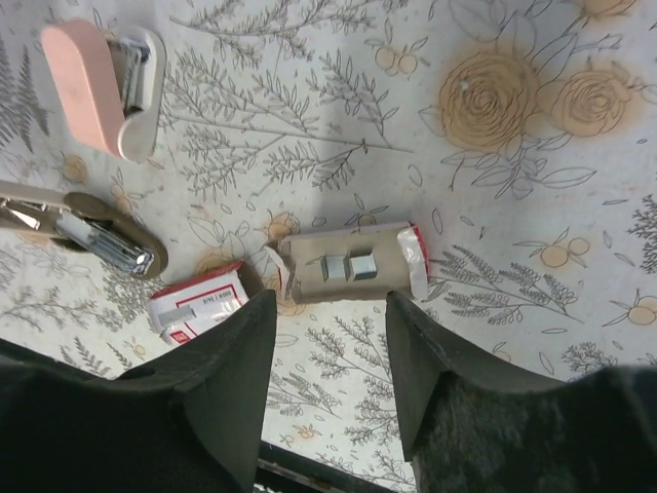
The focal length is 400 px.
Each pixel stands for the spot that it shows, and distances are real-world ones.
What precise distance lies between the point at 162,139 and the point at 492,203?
0.581ft

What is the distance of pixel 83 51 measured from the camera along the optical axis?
0.166 metres

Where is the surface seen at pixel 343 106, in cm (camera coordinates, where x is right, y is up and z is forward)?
(0.5, 6.9, 19.0)

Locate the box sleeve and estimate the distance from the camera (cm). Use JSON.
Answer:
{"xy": [200, 306], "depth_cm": 22.7}

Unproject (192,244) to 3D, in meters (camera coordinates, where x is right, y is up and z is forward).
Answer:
(-0.083, 0.004, 0.238)

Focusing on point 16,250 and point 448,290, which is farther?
point 16,250

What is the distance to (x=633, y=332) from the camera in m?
0.185

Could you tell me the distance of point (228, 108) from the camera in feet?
0.677

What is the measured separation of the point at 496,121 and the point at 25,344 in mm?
365

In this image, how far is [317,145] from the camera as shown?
20.0 cm

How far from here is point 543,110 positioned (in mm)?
168

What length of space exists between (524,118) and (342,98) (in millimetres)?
81

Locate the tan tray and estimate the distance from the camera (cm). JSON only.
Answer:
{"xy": [309, 269], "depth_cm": 22.0}

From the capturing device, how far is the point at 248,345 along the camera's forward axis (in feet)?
0.329

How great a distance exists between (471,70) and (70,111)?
185 millimetres

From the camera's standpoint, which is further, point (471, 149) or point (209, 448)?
point (471, 149)

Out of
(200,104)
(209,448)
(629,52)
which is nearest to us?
(209,448)

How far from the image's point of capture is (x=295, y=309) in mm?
233

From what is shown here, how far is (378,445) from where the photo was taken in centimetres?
24.7
